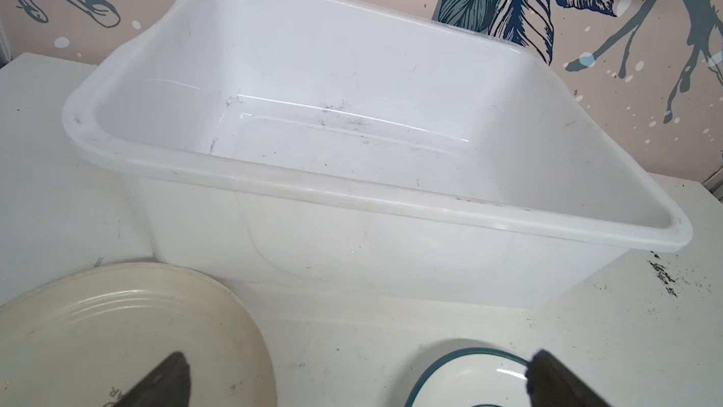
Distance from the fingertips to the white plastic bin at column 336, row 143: 36.8 cm.
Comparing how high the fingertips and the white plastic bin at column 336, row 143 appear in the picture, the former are lower.
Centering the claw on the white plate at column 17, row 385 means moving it 20.2 cm left and 11.2 cm down.
